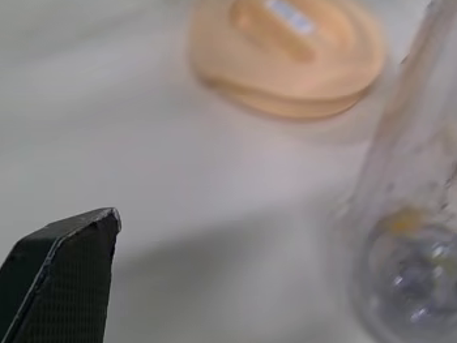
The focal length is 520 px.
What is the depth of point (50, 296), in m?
0.07
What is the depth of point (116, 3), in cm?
33.7
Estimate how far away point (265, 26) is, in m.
0.32
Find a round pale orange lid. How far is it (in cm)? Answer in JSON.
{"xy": [290, 48], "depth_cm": 31.5}
